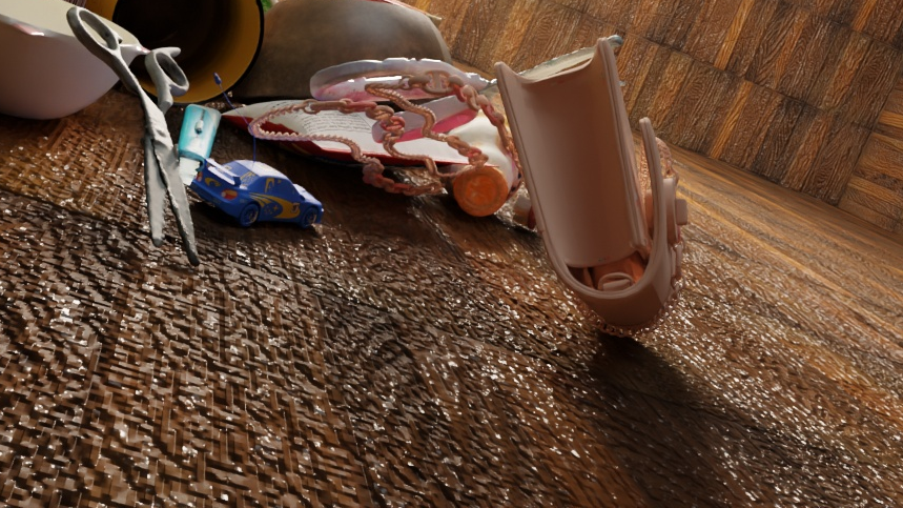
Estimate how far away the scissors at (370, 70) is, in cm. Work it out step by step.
Opposite edges: (312, 78), (621, 47)
Real span across the view ≈ 15.3 cm
Apparent span = √((621 - 312)² + (78 - 47)²) = 311 px
Focal length ≈ 960 px
Distance from the camera = focal length · real span / apparent span = 960 · 15.3 / 311 = 47.2 cm
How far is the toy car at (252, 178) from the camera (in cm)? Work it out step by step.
Opposite edges: (183, 113), (312, 226)
Real span across the view ≈ 7.9 cm
Apparent span = √((312 - 183)² + (226 - 113)²) = 171 px
Distance from the camera = focal length · real span / apparent span = 960 · 7.9 / 171 = 44.4 cm
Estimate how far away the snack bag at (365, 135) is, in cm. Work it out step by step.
Opposite edges: (226, 119), (497, 135)
Real span across the view ≈ 17.4 cm
Apparent span = √((497 - 226)² + (135 - 119)²) = 271 px
Distance from the camera = focal length · real span / apparent span = 960 · 17.4 / 271 = 61.6 cm
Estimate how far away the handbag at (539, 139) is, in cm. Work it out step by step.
Opposite edges: (268, 111), (656, 321)
Real span across the view ≈ 22.2 cm
Apparent span = √((656 - 268)² + (321 - 111)²) = 441 px
Distance from the camera = focal length · real span / apparent span = 960 · 22.2 / 441 = 48.3 cm
